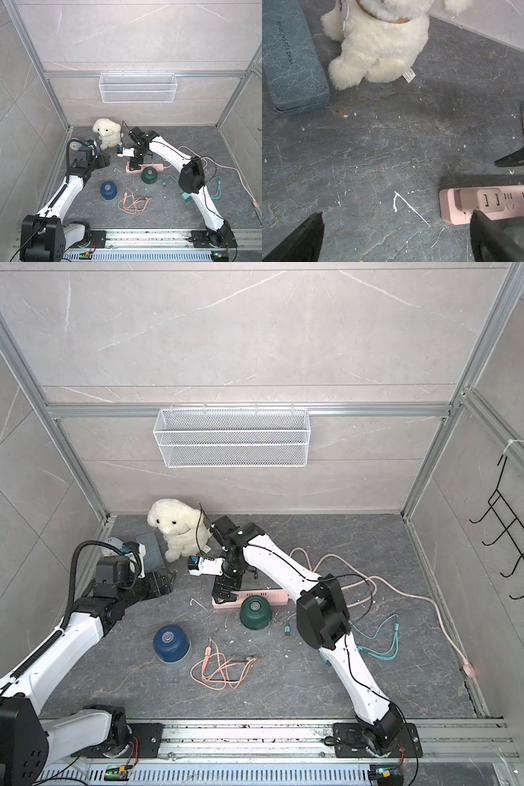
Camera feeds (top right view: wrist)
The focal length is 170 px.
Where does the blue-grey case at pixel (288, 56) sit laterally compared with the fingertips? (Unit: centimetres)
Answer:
left 14.1 cm
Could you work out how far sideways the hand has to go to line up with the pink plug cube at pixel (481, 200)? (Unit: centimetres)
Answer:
right 10.2 cm
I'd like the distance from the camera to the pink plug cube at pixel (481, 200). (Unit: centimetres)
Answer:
20.7 cm
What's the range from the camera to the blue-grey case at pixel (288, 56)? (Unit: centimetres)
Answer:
22.4 cm
